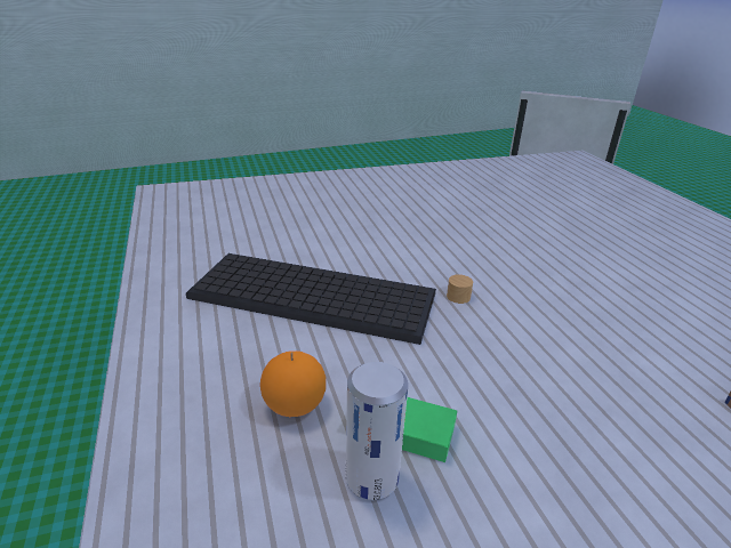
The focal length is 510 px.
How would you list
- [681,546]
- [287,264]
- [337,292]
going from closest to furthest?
[681,546] < [337,292] < [287,264]

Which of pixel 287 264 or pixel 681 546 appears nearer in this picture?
pixel 681 546

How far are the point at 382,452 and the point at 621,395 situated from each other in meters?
0.34

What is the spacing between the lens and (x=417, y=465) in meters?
0.53

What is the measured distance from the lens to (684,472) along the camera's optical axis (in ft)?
1.73

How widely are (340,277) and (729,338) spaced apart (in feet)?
1.87

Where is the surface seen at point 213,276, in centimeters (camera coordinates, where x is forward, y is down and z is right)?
(79.5, 0.4, -23.8)

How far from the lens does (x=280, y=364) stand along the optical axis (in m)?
0.55

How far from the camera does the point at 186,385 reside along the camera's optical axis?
614 mm

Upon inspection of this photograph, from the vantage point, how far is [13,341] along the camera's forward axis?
1.95 meters

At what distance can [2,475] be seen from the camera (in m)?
1.45

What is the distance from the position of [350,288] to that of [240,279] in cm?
17.1

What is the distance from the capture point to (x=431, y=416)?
0.55 meters

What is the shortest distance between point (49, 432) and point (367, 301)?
1372mm

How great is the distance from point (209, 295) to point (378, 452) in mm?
411

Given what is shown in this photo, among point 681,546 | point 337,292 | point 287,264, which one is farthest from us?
point 287,264

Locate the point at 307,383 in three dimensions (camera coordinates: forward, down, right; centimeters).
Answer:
(54.4, 11.6, -6.2)

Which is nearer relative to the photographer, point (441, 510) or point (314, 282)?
point (441, 510)

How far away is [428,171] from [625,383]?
77.3cm

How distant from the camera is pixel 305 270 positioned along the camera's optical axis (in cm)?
82.1

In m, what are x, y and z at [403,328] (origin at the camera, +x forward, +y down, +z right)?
(0.701, 0.075, 0.053)

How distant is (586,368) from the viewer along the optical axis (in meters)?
0.66
